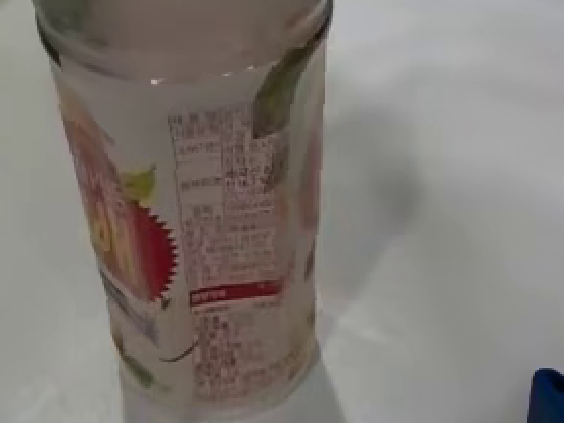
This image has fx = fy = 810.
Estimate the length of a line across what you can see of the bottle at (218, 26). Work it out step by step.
True span ≈ 6.2 cm
Edges: (37, 18), (325, 31)
Span in pixels = √((325 − 37)² + (31 − 18)²) = 288 px
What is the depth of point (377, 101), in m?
0.375
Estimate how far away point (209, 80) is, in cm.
16.5
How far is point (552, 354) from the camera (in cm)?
27.5
